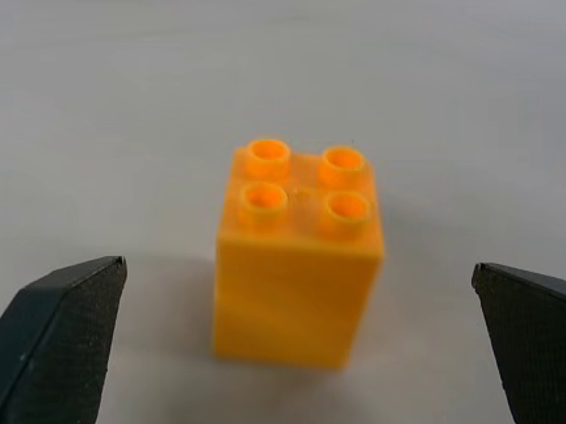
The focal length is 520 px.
1. Find out if the spot at <339, 244> is farther than 2 inches from the camera
A: Yes
B: No
A
2. Can you tell how far the spot at <495, 282> is from the camera?
A: 0.8 inches
B: 3.8 inches
C: 1.8 inches
B
3. Looking at this photo, what's the depth of the spot at <285, 339>?
A: 4.9 inches
B: 9.4 inches
A
4. distance camera the spot at <76, 269>
A: 3.5 inches
B: 1.6 inches
C: 16.2 inches
D: 7.5 inches
A
5. Let me know the depth of the spot at <246, 273>.
A: 4.4 inches
B: 9.3 inches
C: 6.4 inches
A
